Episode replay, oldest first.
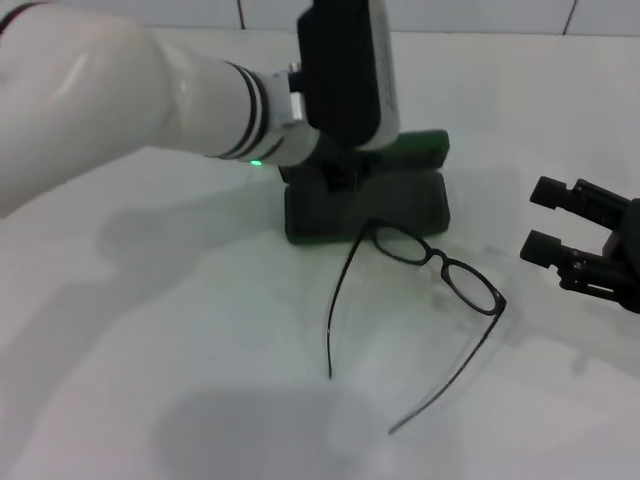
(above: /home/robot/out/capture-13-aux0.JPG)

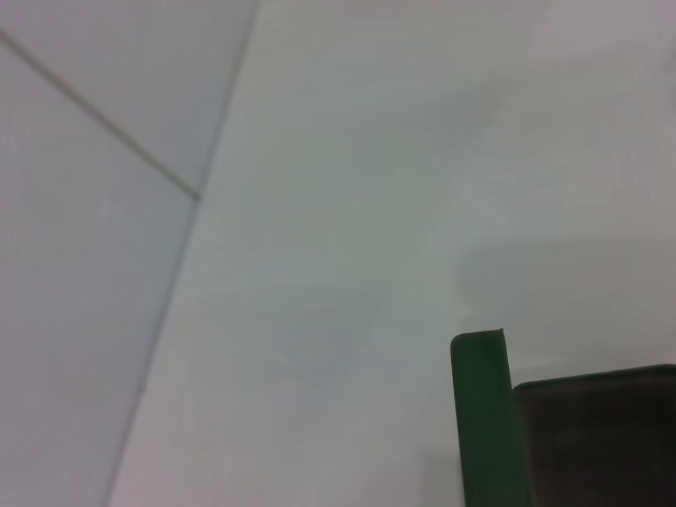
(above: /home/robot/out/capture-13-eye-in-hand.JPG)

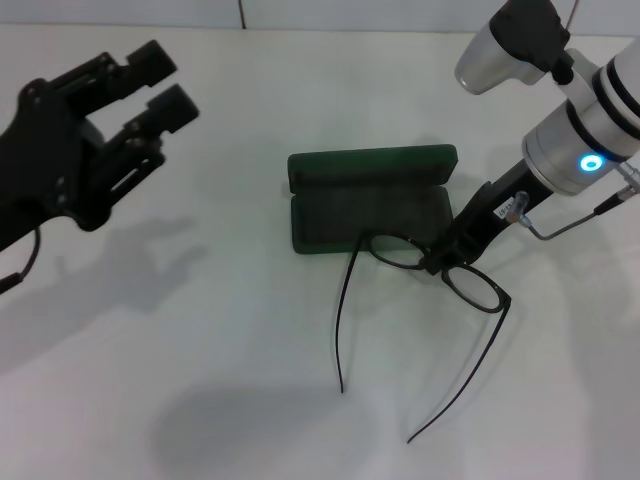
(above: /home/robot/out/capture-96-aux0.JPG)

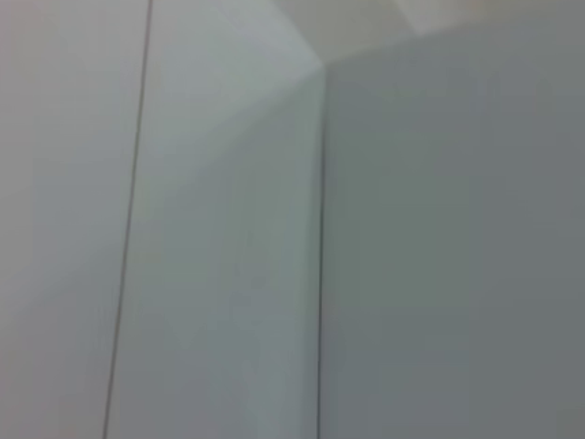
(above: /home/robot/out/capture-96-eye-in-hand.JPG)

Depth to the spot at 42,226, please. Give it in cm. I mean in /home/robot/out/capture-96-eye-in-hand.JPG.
approximately 64.3cm
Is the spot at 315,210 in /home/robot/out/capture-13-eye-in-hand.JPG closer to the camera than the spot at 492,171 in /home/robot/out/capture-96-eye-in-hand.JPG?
yes
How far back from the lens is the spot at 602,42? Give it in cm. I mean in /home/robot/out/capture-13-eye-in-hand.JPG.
approximately 38.5cm
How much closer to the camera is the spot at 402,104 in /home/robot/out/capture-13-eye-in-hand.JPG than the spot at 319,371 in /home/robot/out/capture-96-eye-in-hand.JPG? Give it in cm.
59.0cm
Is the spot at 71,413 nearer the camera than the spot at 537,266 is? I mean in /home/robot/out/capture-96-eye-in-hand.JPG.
yes
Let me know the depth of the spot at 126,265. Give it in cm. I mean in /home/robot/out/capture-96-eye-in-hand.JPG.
approximately 72.7cm
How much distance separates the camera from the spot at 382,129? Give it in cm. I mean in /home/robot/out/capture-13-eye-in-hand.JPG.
approximately 44.5cm
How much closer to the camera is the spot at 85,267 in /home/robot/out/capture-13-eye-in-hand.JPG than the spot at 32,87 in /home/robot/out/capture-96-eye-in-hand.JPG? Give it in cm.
21.8cm
